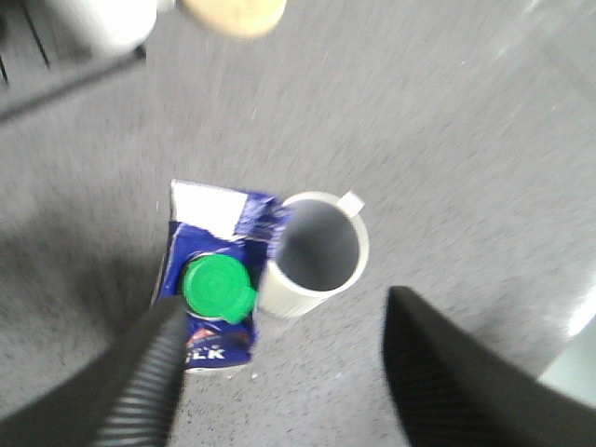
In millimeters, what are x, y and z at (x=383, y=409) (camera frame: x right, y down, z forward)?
(76, 185, 411)

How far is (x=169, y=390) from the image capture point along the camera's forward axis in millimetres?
91

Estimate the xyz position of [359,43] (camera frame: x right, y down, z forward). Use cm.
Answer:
(8.0, -20.7, 59.6)

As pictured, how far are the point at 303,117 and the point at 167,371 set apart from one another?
0.462 m

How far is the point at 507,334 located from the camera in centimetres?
46.6

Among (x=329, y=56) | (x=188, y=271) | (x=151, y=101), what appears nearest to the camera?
(x=188, y=271)

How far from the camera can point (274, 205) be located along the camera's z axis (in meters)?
0.256

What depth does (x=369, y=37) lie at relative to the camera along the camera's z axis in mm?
604

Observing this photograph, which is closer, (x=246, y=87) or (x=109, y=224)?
(x=109, y=224)

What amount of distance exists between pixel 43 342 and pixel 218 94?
303 mm

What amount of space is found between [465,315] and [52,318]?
1.252ft

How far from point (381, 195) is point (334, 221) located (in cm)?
12.5

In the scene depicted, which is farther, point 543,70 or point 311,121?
point 543,70

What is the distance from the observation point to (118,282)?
0.411 metres

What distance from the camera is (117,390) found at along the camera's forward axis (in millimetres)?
74

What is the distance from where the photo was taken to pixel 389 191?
20.17 inches

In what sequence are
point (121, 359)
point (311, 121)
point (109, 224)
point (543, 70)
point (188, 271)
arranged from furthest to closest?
point (543, 70), point (311, 121), point (109, 224), point (188, 271), point (121, 359)

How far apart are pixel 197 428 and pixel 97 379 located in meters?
0.339

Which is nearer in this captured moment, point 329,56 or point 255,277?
point 255,277

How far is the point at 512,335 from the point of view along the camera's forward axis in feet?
1.531

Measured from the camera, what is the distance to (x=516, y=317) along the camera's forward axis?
477 mm

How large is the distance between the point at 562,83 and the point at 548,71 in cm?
2.6

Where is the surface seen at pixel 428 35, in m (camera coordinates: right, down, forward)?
(0.178, -0.229, 0.630)
